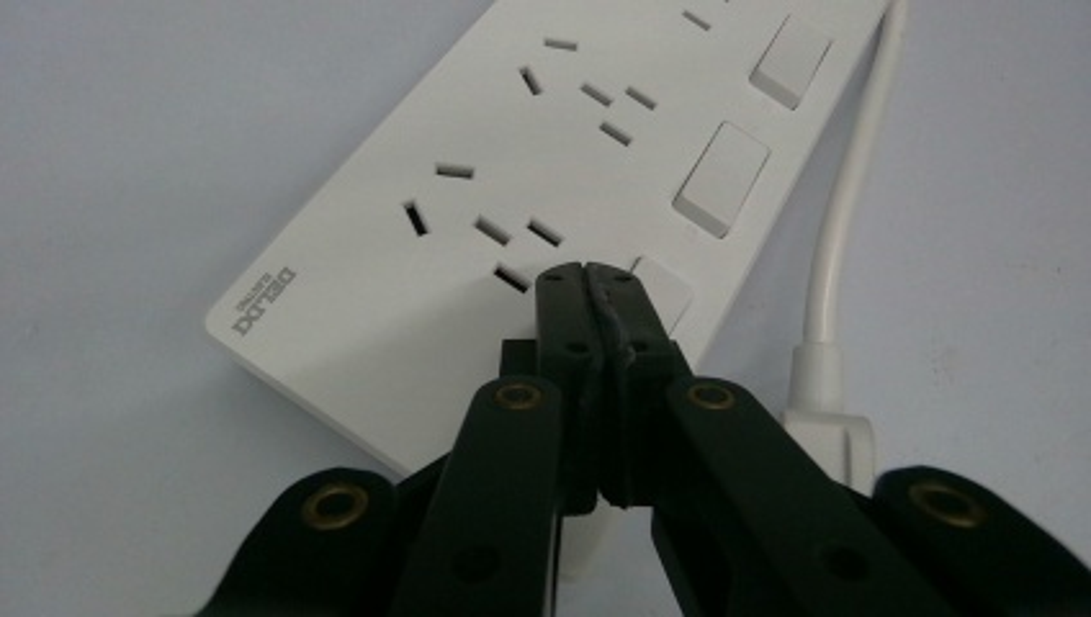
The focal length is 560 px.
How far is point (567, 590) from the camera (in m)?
0.121
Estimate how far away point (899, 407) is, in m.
0.143
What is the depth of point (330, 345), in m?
0.105
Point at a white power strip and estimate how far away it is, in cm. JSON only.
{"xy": [603, 134], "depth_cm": 12.9}
